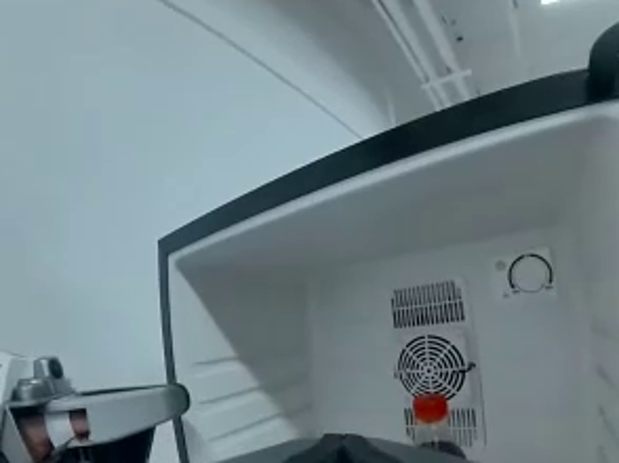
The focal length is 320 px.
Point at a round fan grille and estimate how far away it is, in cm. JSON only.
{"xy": [432, 365], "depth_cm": 35.8}
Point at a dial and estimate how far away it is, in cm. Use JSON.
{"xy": [527, 276], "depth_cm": 31.1}
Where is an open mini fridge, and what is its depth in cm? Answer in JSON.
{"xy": [276, 293], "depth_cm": 41.2}
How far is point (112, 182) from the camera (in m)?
0.63
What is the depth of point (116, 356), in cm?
59.8
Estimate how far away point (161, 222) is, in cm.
73.3
